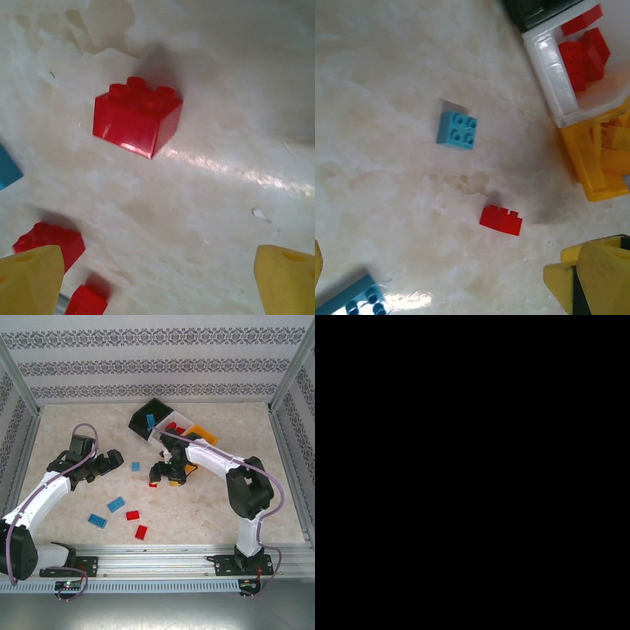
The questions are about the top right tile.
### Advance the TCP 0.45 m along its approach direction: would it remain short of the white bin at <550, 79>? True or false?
False.

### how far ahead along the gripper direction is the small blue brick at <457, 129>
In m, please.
0.163

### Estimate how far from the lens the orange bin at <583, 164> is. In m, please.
0.334

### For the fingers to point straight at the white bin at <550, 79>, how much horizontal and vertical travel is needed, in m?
right by 0.116 / up by 0.026

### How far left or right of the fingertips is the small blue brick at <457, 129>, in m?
right by 0.007

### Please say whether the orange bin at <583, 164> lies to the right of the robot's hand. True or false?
True.

